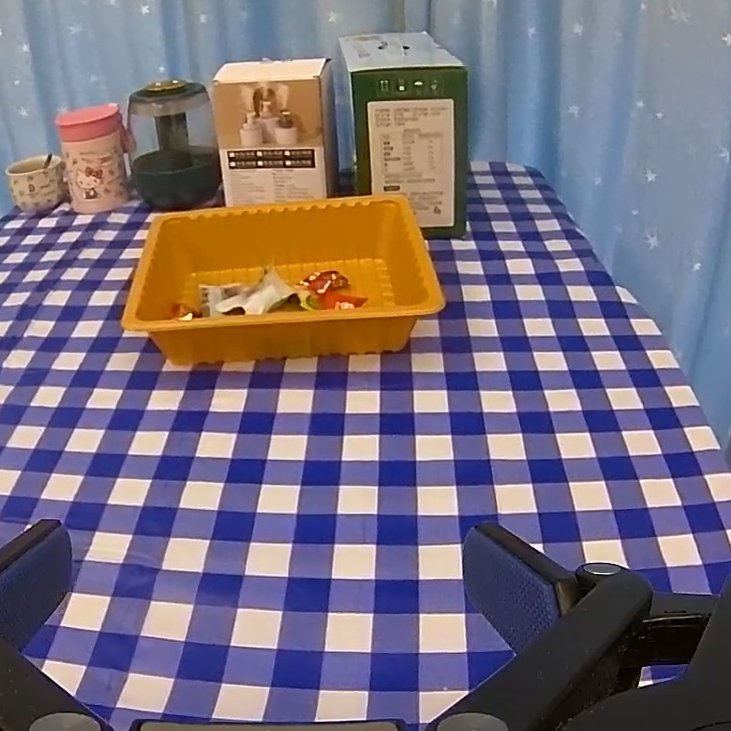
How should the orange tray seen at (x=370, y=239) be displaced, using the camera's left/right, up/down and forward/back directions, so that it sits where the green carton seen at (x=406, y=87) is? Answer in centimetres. Right by 3.7cm, up by 15.9cm, back by 4.5cm
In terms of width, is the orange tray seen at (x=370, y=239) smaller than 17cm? No
